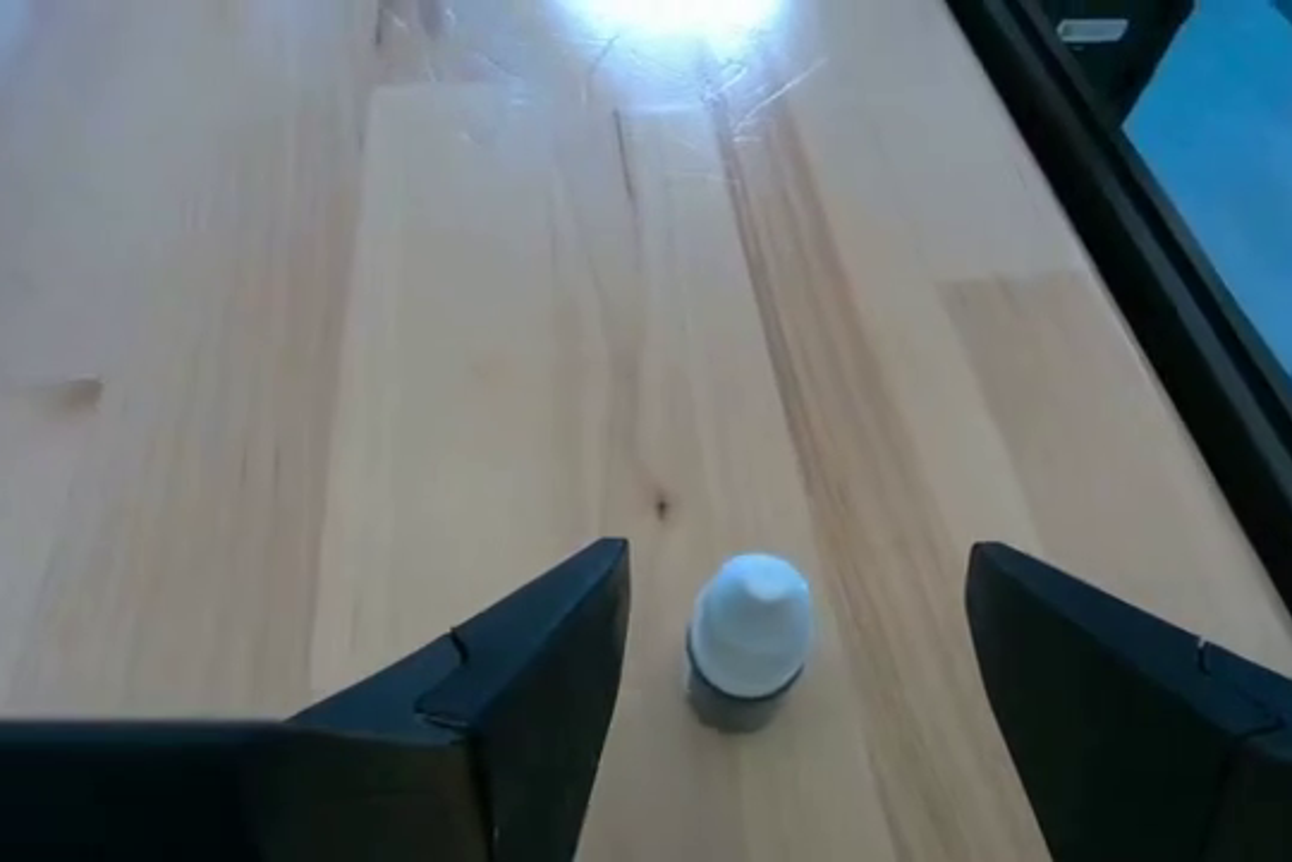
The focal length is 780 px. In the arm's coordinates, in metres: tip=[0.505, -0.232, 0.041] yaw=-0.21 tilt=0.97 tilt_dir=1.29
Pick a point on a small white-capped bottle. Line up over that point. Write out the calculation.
Small white-capped bottle: pixel (747, 633)
Where the gripper would land: (796, 574)
Error right in the picture: about -0.007 m
Error up in the picture: about -0.009 m
Picture right, in the arm's axes = (cos(yaw), sin(yaw)) = (cos(-0.21), sin(-0.21)) = (0.978, -0.208)
Picture up, in the arm's axes = (-sin(yaw), cos(yaw)) = (0.208, 0.978)
Move = error right * picture right + error up * picture up = -0.007 * (0.978, -0.208) + (-0.009) * (0.208, 0.978) = (-0.009, -0.007) m
New position = tip + move = (0.505, -0.232) + (-0.009, -0.007) = (0.496, -0.239) m
Distance to move = sqrt((-0.009)^2 + (-0.007)^2) = 0.011 m
Already lined up (within 0.02 m)? 0.011 < 0.02, so yes
